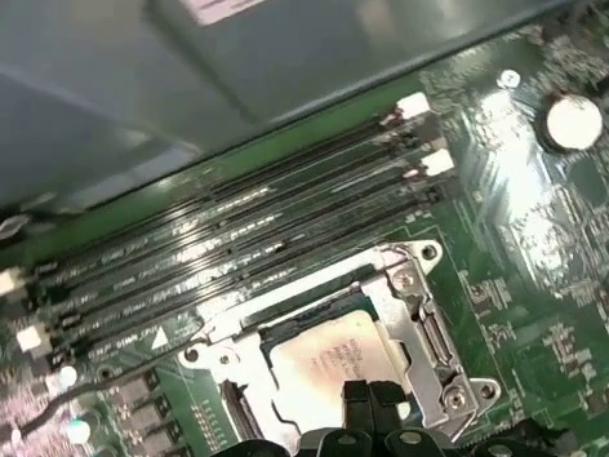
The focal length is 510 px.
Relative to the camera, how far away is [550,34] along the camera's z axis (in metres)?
0.18

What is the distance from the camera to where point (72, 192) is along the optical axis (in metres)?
0.18

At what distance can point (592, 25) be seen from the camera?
178mm

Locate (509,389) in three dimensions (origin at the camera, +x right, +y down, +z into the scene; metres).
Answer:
(0.076, 0.059, 0.187)

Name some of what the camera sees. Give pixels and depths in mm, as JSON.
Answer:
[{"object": "grey case wall", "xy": [316, 48], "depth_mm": 121}, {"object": "cpu cover", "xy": [430, 336], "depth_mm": 181}]

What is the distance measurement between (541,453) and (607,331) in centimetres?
10.2

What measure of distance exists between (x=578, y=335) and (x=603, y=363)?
1.4 cm

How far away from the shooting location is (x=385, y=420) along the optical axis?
0.13 metres

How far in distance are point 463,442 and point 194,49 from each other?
0.17 metres

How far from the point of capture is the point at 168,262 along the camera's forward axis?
18.9 centimetres

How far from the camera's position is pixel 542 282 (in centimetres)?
18.4

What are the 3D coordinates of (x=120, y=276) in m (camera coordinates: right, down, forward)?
(-0.066, 0.017, 0.189)

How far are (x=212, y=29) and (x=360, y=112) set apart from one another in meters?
0.10

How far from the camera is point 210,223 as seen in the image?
0.19 meters

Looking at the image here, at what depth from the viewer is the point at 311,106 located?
0.584 feet
